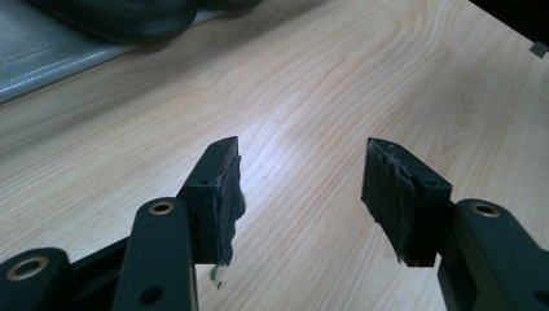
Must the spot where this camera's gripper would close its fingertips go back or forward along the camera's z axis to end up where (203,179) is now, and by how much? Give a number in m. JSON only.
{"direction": "back", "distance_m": 0.036}

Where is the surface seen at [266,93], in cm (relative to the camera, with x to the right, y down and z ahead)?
(-0.7, -5.1, 23.2)

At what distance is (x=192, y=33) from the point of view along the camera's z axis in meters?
0.25

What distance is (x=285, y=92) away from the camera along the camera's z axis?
0.780ft

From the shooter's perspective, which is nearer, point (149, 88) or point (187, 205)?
point (187, 205)

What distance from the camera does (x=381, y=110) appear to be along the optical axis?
25.8 cm

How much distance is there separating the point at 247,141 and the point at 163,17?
0.11 m

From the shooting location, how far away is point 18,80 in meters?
0.17

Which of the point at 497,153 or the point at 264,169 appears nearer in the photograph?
the point at 264,169

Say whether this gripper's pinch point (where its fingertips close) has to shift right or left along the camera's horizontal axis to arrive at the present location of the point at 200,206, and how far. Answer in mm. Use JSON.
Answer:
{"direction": "left", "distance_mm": 29}

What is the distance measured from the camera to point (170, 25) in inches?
7.86

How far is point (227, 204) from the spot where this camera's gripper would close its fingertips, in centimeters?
4.0

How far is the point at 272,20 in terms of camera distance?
288 mm

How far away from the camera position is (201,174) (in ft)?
0.26

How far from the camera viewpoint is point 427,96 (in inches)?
11.38

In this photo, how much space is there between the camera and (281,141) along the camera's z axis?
210 mm

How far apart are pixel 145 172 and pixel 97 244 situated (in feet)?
0.15

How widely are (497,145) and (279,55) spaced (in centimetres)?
23.4

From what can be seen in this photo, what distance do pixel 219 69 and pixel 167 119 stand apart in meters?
0.07

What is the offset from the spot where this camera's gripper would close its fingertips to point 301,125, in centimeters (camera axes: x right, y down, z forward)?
(1.1, -2.6, 11.2)

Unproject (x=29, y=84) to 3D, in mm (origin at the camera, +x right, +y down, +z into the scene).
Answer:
(-154, -44, 174)

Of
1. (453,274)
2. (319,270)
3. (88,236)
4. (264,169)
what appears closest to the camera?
(453,274)

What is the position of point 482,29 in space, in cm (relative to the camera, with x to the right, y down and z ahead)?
(30.7, -18.7, 41.2)

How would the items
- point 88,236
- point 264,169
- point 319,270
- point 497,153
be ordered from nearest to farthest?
point 88,236 < point 319,270 < point 264,169 < point 497,153

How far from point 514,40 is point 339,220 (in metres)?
0.45

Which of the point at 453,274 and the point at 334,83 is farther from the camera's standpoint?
the point at 334,83

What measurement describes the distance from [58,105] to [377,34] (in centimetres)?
31.7
